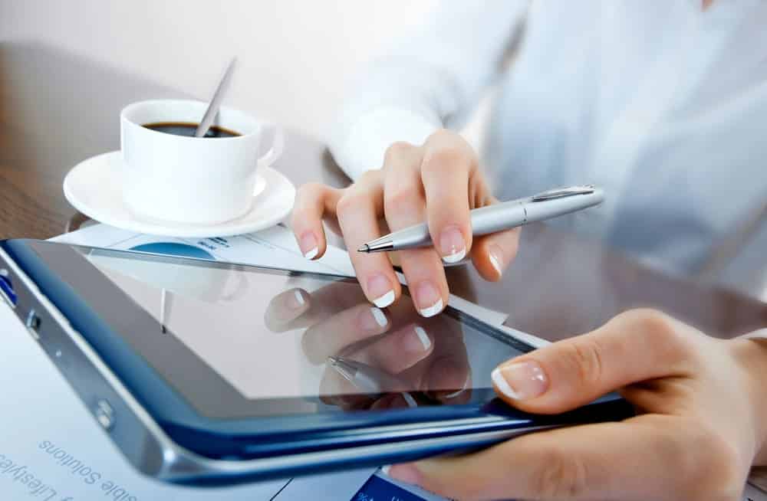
### Along its longest axis, how long is the white saucer? [centimeters] Format: JSON
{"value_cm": 13.9}

### Please check if the white coffee cup's width goes beyond 6 cm. Format: JSON
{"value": true}

### What's the depth to the white coffee cup? [centimeters] Format: JSON
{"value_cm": 55.3}

### Can you estimate how far the silver pen near x=498, y=217 is from the white coffee cup near x=190, y=164? [centimeters] Format: JSON
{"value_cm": 18.5}

